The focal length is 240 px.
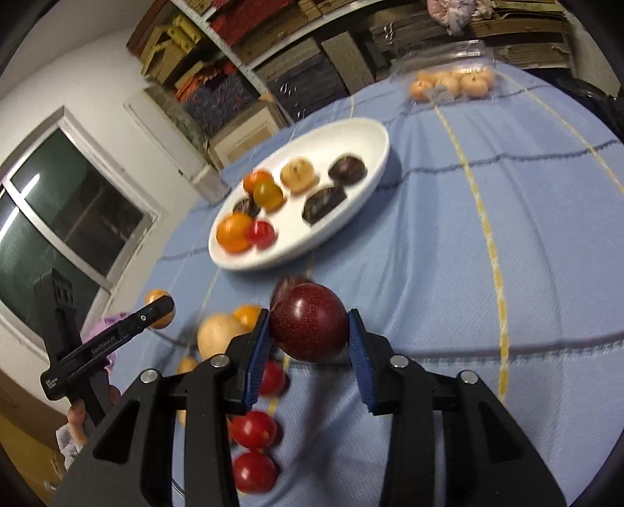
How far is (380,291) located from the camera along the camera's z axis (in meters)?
0.16

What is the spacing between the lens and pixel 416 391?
0.196 ft

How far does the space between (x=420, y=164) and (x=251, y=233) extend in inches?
7.48

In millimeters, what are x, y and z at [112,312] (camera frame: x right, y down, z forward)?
(-1098, 313, 986)

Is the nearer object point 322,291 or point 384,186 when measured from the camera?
point 322,291

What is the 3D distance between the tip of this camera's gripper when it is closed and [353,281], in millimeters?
62

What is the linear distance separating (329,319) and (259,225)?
0.16 meters

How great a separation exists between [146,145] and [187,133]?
0.34 metres

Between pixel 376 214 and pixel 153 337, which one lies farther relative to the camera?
pixel 153 337

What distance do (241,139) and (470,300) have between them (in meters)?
1.54

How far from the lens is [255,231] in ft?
0.81

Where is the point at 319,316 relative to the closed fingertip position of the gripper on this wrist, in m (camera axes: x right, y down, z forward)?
(0.004, -0.008, -0.020)

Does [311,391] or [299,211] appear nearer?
[311,391]

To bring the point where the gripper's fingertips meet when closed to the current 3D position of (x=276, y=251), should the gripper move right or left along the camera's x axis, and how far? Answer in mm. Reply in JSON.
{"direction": "left", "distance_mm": 26}

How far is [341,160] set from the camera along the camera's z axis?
238mm

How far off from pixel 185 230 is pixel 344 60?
1.16 metres

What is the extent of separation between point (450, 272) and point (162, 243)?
1541mm

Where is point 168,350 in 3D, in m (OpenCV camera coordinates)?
(-0.194, 0.131, 0.273)

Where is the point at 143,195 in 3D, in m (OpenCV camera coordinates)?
(-1.042, -0.384, 1.222)

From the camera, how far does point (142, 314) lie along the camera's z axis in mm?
186

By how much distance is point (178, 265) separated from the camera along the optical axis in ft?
1.43

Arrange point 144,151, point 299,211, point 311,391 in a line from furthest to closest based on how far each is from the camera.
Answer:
point 144,151 > point 299,211 > point 311,391

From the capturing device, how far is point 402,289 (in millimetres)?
148

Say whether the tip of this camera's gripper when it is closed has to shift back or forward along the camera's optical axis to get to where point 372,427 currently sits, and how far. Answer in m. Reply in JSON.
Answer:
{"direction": "back", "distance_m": 0.023}

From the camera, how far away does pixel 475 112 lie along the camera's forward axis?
0.683 ft

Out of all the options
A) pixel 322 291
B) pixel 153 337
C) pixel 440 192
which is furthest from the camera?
pixel 153 337

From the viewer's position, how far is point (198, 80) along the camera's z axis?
3.953ft
